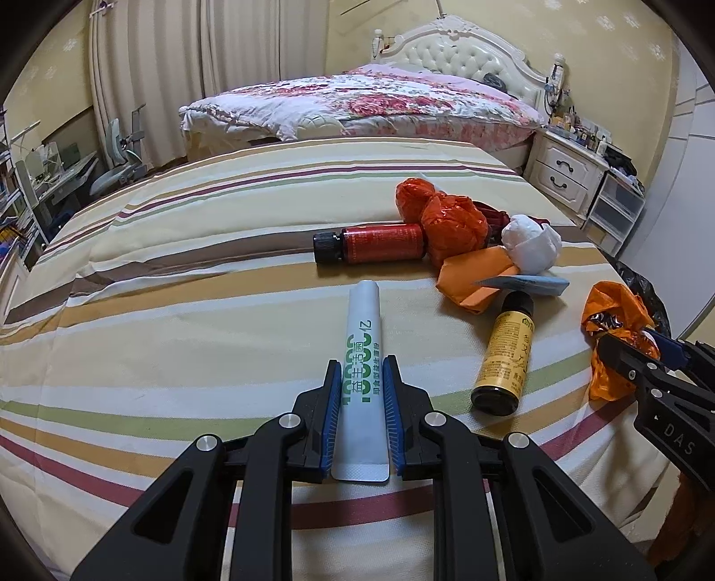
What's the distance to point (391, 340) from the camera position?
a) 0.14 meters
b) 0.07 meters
a
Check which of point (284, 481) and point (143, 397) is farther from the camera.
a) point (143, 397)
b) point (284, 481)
a
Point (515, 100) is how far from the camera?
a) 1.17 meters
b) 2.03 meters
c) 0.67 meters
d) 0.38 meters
a
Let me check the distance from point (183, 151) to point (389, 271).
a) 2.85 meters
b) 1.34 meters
a
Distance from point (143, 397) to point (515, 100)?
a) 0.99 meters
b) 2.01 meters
b
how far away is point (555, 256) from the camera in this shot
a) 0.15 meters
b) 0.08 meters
a
